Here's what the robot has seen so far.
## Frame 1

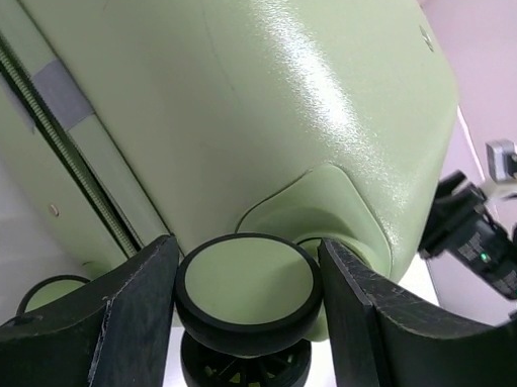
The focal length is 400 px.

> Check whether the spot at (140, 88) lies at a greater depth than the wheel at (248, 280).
yes
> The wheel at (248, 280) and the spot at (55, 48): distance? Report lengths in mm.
155
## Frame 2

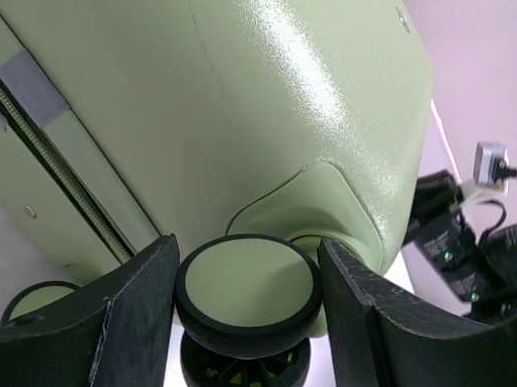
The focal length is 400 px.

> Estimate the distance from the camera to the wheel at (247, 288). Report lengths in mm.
134
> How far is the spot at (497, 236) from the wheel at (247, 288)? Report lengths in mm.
384
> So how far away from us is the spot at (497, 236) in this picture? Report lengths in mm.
416
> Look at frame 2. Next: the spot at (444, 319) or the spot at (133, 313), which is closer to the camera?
spot at (444, 319)
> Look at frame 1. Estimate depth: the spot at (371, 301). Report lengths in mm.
85
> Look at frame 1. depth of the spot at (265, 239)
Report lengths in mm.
161
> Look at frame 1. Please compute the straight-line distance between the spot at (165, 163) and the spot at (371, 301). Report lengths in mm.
136
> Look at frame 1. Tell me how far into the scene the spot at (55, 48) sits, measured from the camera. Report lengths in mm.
201
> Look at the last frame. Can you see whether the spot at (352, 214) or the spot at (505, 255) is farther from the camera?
spot at (505, 255)
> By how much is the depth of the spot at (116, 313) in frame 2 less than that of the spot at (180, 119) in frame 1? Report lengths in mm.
100
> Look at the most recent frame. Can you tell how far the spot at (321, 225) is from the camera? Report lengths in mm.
186
